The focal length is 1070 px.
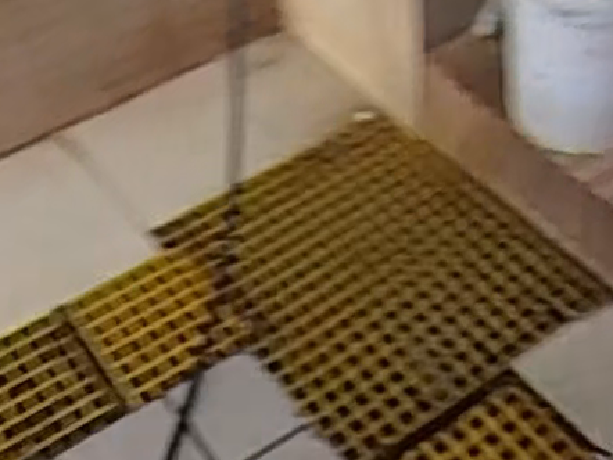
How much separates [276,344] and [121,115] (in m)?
0.794

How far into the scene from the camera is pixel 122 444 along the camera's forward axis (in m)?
1.859

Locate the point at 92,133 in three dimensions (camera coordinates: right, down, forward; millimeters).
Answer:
(-492, -222, 2462)

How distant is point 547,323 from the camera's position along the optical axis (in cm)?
191.5

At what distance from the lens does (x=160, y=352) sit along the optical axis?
1975 mm

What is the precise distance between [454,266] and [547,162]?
26.1 cm

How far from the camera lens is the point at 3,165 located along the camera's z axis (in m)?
2.375

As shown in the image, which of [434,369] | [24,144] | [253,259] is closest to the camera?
[434,369]

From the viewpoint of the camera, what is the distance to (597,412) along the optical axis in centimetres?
178.2

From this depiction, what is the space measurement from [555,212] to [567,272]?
11.2 cm

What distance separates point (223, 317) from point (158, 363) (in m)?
0.152

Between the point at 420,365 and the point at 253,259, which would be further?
the point at 253,259

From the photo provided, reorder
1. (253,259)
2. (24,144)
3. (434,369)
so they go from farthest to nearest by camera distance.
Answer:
(24,144)
(253,259)
(434,369)

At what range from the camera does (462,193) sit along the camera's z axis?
2133mm

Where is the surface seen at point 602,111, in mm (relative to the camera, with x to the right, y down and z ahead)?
(505, -202, 1812)

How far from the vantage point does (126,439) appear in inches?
73.40

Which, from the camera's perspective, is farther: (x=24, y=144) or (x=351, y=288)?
(x=24, y=144)

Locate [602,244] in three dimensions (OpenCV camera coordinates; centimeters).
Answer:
(53.3, 2.6, 192.6)

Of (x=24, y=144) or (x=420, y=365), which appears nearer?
(x=420, y=365)

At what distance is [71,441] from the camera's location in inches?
73.87

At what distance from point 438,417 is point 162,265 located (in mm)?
648

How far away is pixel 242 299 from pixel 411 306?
0.322 m

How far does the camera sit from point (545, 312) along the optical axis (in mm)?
1932
